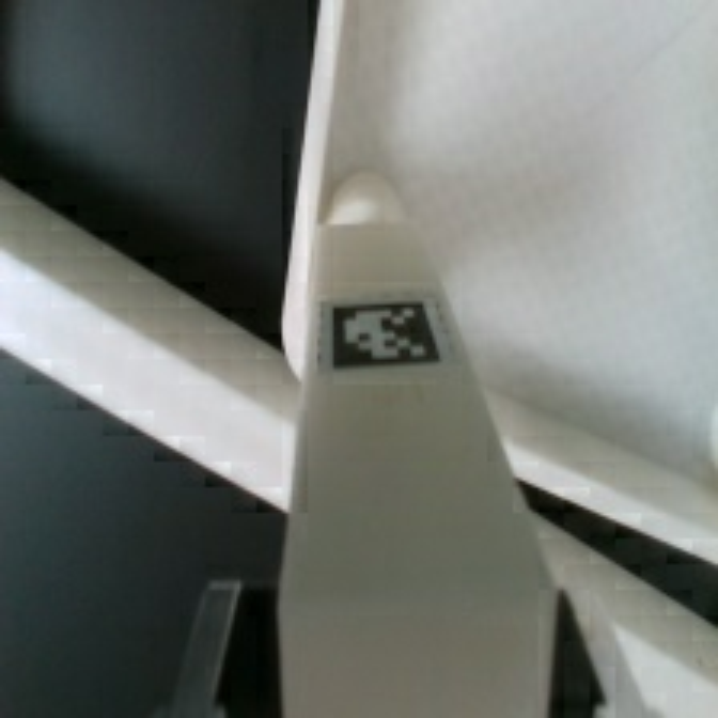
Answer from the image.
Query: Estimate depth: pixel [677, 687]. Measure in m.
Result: 0.206
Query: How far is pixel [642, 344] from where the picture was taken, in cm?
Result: 20.2
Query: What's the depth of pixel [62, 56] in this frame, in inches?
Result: 7.1
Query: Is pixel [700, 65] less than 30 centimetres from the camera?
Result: Yes.
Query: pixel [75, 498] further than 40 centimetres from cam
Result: No.
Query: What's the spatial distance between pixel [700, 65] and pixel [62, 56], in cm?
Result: 22.6
